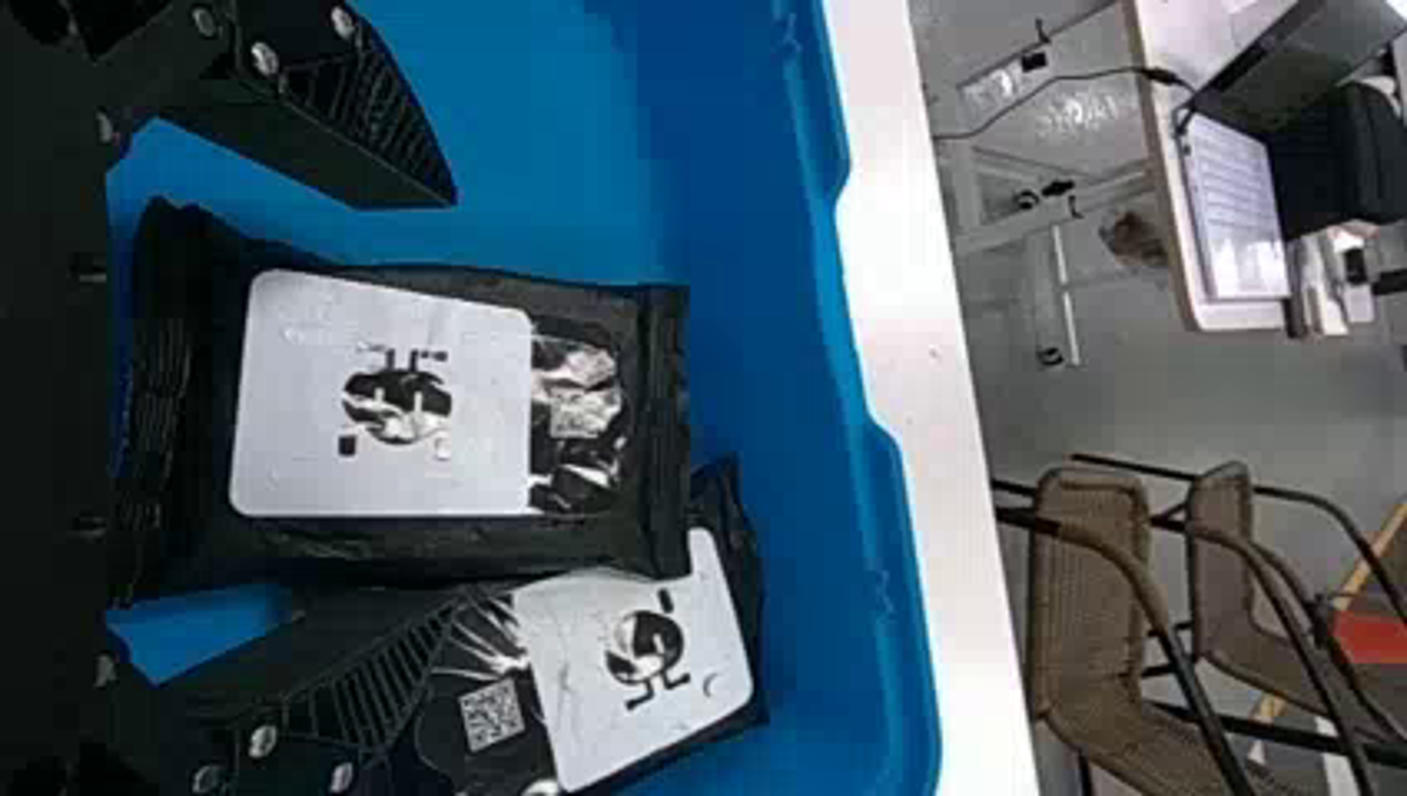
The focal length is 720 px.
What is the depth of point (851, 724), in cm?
23.3
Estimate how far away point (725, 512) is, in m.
0.237
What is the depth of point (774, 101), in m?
0.233
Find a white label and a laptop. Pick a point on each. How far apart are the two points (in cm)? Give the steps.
White label: at (383, 432), depth ≈ 17.3 cm
Laptop: at (1332, 34), depth ≈ 88.4 cm
Offset across the image ≈ 95.8 cm
Depth offset = 88.4 − 17.3 = 71.1 cm
Distance = √(offset across the image² + depth offset²) = √(95.8² + 71.1²) = 119.3 cm
